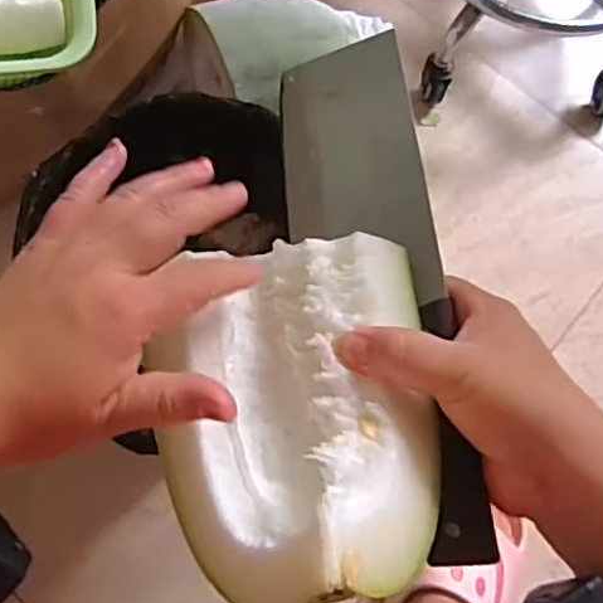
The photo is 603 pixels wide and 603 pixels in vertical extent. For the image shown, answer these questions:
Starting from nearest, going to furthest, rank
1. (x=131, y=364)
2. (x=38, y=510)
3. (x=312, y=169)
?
(x=131, y=364), (x=312, y=169), (x=38, y=510)

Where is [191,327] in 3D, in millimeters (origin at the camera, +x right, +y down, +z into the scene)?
(-56, 12, 354)

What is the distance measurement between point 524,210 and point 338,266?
21.85 inches

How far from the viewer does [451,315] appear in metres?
0.373

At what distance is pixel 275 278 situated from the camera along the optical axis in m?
0.369

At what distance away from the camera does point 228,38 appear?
63.9 centimetres

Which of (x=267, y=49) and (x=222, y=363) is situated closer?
(x=222, y=363)

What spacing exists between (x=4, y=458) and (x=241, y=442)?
4.21 inches

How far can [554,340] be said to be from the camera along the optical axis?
2.667 ft

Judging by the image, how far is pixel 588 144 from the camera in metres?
0.893

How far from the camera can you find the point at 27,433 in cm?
28.1

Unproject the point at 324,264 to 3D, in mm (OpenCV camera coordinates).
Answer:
(10, -20, 359)

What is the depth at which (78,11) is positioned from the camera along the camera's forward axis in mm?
491

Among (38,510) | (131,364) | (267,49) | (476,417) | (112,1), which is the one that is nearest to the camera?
(131,364)

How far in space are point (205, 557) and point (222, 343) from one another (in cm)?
9.7

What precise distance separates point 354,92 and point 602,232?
1.736ft

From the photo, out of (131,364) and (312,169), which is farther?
(312,169)

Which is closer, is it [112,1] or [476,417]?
[476,417]

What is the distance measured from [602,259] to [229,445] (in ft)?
2.112

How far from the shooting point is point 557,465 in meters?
0.314

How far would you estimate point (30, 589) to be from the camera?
27.31 inches

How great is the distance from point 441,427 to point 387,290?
6.9cm

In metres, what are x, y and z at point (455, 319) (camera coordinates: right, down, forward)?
(0.076, 0.006, 0.371)
